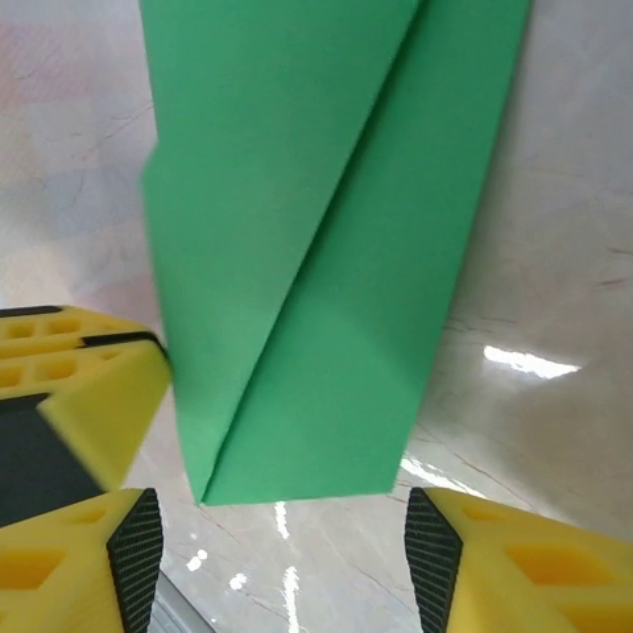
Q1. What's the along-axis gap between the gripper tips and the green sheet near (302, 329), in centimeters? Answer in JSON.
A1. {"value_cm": 3.8}

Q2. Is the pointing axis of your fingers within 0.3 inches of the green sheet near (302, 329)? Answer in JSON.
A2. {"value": false}

